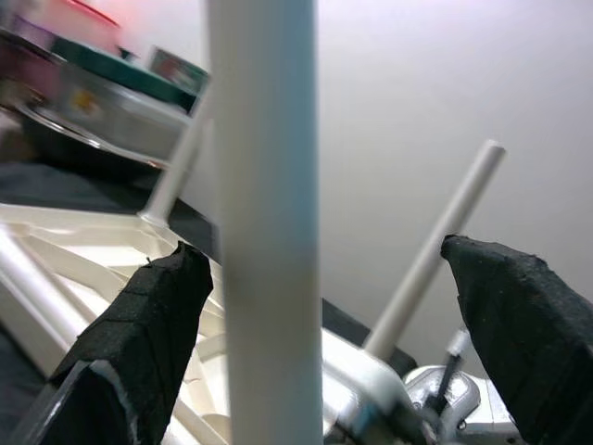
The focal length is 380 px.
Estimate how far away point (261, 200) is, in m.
0.089
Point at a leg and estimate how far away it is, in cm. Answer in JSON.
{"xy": [264, 232], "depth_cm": 9.0}
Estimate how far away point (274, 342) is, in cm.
9.6
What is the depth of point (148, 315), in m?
0.068
